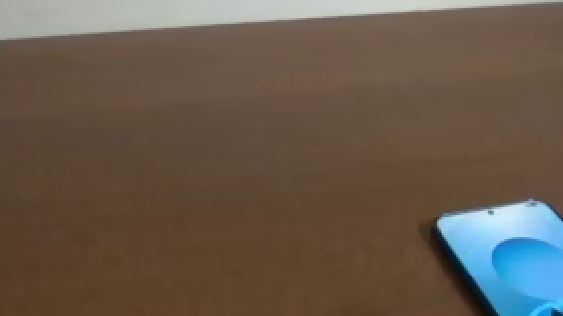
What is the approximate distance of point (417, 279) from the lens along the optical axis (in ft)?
1.143

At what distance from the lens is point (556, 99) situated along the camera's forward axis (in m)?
0.515

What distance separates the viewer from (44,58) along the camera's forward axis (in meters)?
0.555

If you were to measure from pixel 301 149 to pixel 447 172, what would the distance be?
3.89 inches

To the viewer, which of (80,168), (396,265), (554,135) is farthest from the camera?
(554,135)

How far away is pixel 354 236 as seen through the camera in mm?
375

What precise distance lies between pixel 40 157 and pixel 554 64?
1.427ft

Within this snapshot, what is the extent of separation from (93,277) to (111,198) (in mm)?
67

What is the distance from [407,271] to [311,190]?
0.282 ft

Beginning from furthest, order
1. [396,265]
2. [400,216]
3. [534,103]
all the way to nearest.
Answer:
1. [534,103]
2. [400,216]
3. [396,265]

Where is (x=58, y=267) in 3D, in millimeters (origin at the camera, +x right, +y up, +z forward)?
(-121, -59, 346)

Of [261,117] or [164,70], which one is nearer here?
[261,117]

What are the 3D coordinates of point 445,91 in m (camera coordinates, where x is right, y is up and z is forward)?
(0.132, 0.054, 0.522)

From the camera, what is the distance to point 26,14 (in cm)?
57.2

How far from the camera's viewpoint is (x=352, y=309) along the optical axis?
33.0 cm

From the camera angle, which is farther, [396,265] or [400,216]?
[400,216]

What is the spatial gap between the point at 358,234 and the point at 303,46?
0.846 ft

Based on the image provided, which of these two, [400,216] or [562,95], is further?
[562,95]

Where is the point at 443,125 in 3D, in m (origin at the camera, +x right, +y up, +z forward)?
(0.119, 0.025, 0.478)

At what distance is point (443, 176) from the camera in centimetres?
42.6

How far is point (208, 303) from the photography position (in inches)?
12.99

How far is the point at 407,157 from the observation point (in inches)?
17.41

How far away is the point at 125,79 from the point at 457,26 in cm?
32.7
